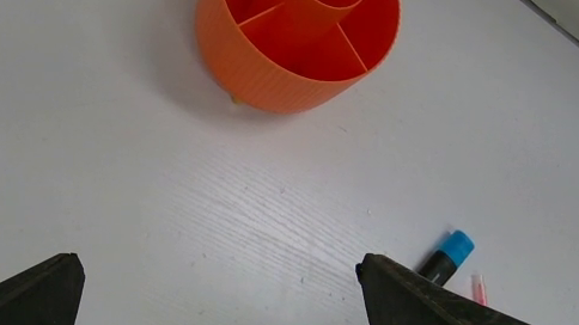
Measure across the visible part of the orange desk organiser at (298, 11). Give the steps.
Actual size ~ 15.6 cm
Edges: (196, 16), (398, 16)
Size in the image = 398 - 196 = 202 px
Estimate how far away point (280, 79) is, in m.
0.327
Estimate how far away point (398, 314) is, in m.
0.116
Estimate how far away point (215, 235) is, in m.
0.386
